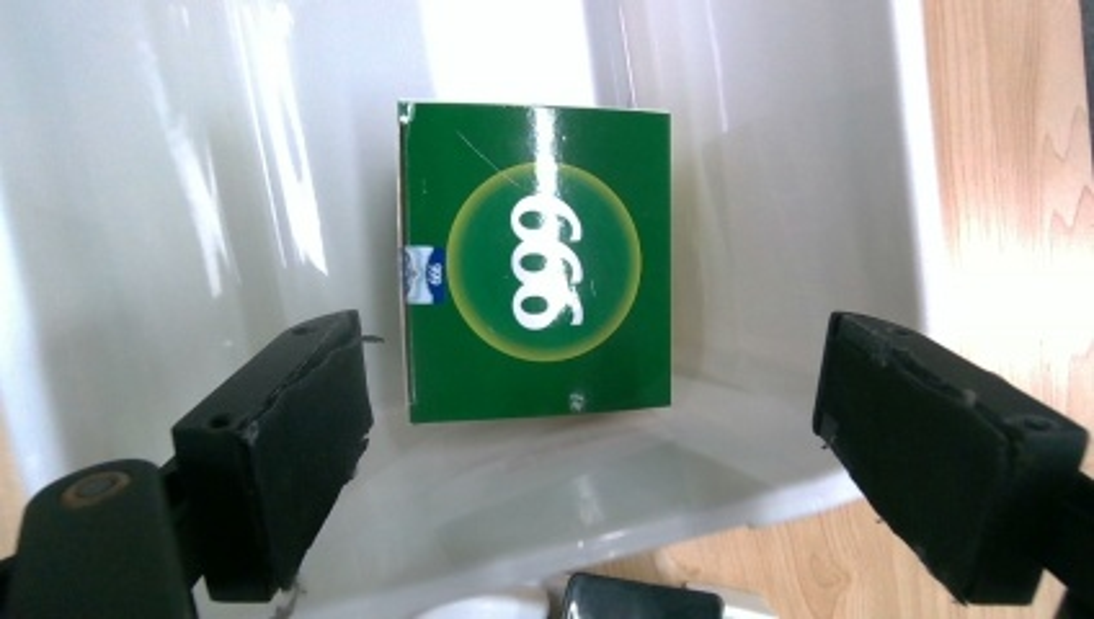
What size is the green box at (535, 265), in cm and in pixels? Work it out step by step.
True span ~ 8.3 cm
Opposite edges: (535, 107), (535, 416)
Span in pixels = 416 - 107 = 309 px
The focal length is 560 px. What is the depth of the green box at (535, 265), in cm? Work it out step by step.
Distance from the camera = focal length * true span / span in pixels = 560 * 8.3 / 309 = 15.0 cm
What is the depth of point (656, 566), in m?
0.252
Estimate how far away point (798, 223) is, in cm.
25.5
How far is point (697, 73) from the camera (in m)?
0.240
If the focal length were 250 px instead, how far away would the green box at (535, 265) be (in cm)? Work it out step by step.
Distance from the camera = focal length * true span / span in pixels = 250 * 8.3 / 309 = 6.7 cm
